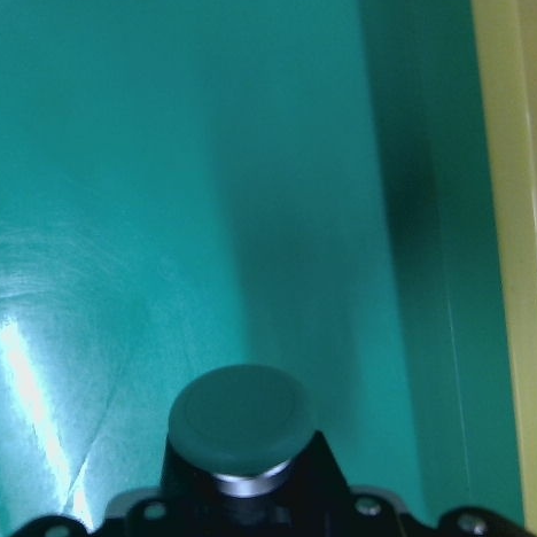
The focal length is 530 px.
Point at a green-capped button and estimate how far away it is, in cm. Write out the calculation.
Position in the image: (242, 420)
Opposite edges: (169, 420), (313, 420)
Size in pixels = 313 - 169 = 144 px
Physical size ~ 4.0 cm
Distance from the camera = focal length * physical size / size in pixels = 530 * 4.0 / 144 = 14.7 cm
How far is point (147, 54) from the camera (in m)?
0.195
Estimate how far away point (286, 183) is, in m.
0.202
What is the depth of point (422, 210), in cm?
20.2
